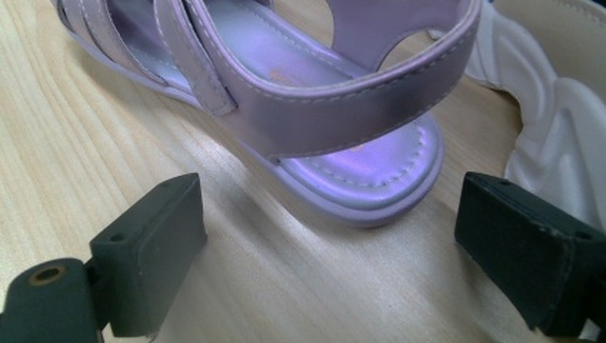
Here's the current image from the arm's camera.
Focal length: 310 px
Which is the more faraway one, pixel column 553, row 227 or pixel column 355, row 229?
=> pixel column 355, row 229
For this image, is the camera closer to pixel column 383, row 309 or not, when compared with pixel column 90, row 323?
=> nope
What's the distance to pixel column 352, row 32 from the camera position? [centimeters]
=> 10.3
Find the distance between pixel column 350, row 269 and the camera. [centimeters]
=> 9.5
From where this photo was taken, how far away is pixel column 243, row 292? [centimeters]
=> 9.3
Compute the norm of the vector from pixel column 355, row 229 to pixel column 383, row 309. [centimeters]
=> 2.5
